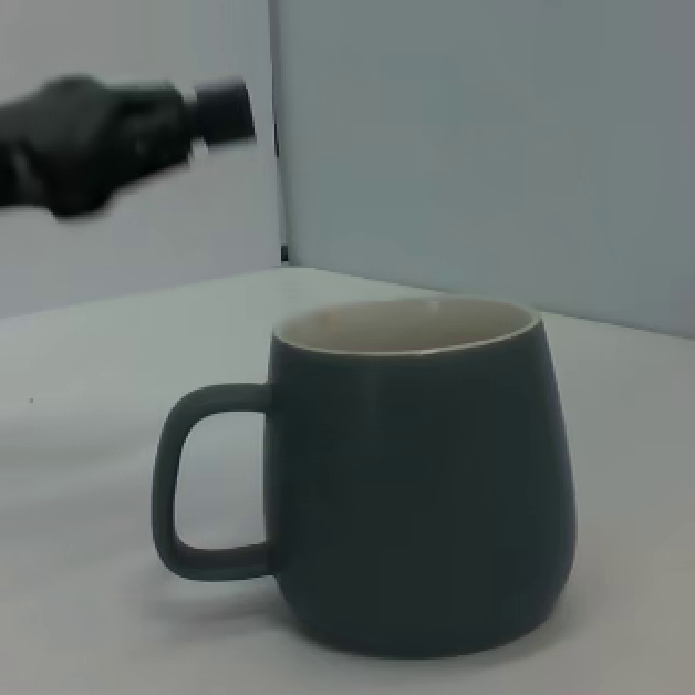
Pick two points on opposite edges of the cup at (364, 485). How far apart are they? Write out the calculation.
Real size ~ 10.9 cm
Edge pixels: (364, 304), (364, 651)
Size in pixels = 651 - 304 = 347 px
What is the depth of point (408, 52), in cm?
85.9
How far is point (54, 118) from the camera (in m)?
0.477
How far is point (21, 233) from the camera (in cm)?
87.2
